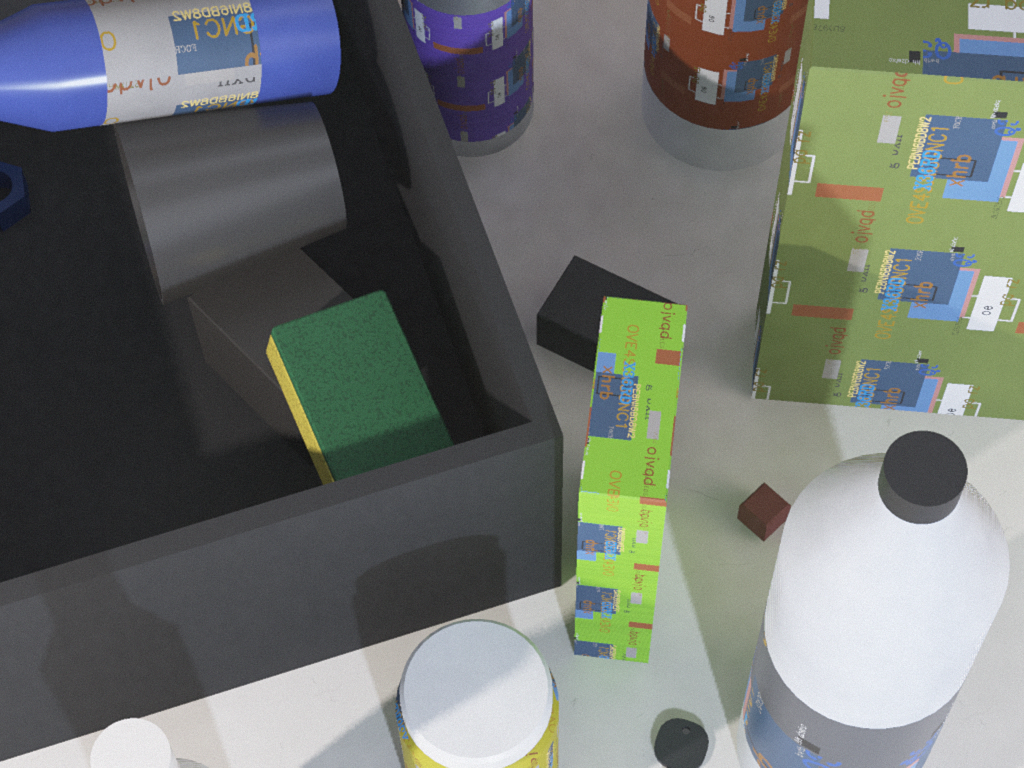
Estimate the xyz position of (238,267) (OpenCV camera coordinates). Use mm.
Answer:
(-132, -56, 1083)

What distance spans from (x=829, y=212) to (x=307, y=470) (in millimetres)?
310

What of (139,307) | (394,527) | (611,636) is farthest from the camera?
(139,307)

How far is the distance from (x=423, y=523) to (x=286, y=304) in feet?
0.552

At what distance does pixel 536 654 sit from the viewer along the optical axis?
0.970m

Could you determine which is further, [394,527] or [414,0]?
[414,0]

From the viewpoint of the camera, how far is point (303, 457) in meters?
1.142

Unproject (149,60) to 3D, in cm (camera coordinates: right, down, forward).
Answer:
(-16.9, -15.1, 104.6)

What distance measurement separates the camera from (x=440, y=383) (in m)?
1.164

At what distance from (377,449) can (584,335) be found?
14.7cm

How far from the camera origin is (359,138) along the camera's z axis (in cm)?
123.5

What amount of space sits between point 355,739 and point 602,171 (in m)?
0.347

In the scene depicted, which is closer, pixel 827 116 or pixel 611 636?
pixel 827 116

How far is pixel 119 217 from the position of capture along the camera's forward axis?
3.982 feet

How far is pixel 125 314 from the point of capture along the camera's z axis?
1.186 metres

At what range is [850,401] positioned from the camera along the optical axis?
115.2 cm

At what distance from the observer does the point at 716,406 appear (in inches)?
45.63
